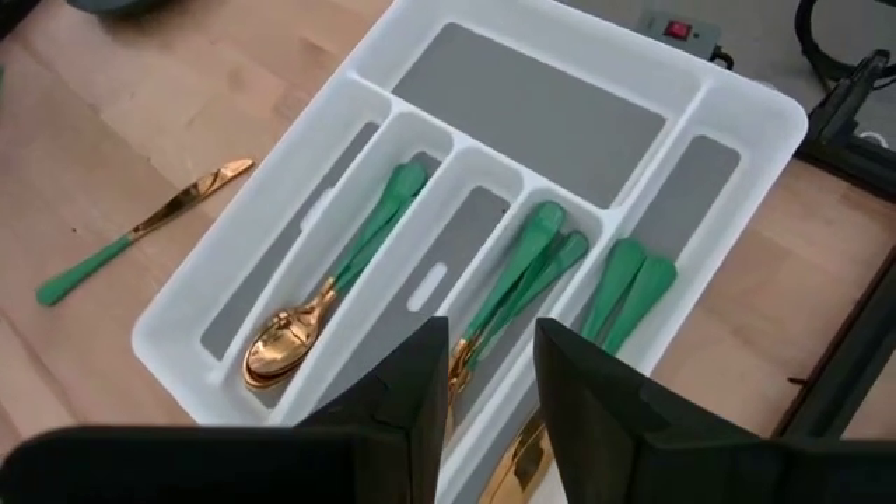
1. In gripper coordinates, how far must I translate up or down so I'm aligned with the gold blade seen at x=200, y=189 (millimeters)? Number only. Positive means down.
33
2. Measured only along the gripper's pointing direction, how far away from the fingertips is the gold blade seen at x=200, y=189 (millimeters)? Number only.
308
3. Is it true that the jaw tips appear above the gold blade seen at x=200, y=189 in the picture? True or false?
false
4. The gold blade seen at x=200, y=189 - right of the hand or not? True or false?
false
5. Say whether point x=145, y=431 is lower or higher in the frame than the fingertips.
lower
